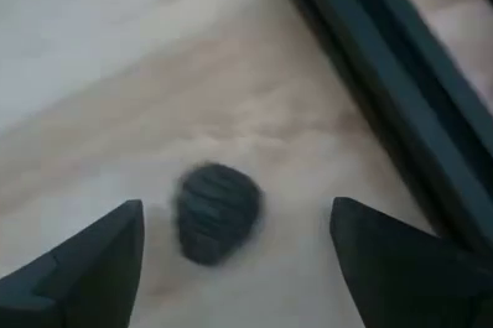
The width of the small dark bumpy fruit near column 219, row 197 is 0.022 m.
The depth of the black frame rail near column 478, row 191 is 0.095 m.
